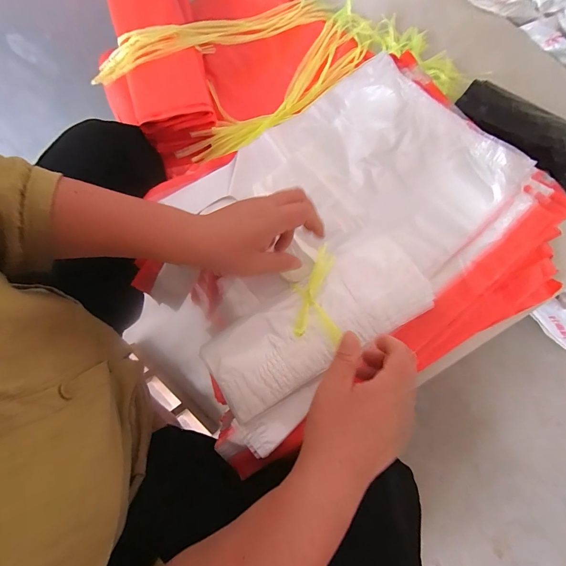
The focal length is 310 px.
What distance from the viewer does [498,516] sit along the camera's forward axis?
745mm

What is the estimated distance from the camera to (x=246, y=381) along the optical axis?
1.120 ft

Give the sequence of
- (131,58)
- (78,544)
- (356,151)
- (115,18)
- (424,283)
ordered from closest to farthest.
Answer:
(78,544) → (424,283) → (356,151) → (131,58) → (115,18)

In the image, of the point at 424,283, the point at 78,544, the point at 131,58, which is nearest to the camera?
the point at 78,544

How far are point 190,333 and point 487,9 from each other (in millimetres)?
1022

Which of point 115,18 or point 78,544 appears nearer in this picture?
point 78,544

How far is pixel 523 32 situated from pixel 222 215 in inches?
32.44

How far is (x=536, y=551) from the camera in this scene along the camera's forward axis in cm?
72.7

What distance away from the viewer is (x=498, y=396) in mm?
839

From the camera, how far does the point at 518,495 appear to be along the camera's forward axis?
2.655 feet

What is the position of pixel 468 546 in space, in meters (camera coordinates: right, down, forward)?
(0.424, 0.601, 0.712)

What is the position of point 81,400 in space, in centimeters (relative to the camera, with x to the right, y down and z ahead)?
(-18.1, 10.6, 28.0)

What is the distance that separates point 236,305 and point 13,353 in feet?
0.69

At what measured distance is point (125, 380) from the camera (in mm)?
366

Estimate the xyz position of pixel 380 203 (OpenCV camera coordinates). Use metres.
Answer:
(0.129, -0.105, 0.412)

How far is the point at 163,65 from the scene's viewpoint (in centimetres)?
51.2

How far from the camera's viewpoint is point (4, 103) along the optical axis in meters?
0.74

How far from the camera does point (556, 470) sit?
832mm

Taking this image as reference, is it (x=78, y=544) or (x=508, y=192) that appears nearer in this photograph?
(x=78, y=544)

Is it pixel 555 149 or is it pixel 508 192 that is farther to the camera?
pixel 555 149

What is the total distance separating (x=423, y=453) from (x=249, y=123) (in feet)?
2.87

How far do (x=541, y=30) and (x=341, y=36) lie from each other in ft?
1.47

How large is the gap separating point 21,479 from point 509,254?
0.47m
